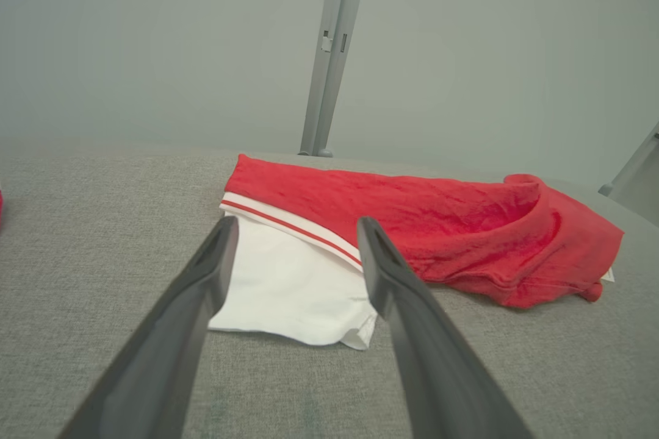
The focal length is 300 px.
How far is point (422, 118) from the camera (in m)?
0.74
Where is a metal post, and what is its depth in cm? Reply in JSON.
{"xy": [326, 74], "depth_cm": 65.3}
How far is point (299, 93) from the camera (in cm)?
66.4
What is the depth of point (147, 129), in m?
0.67
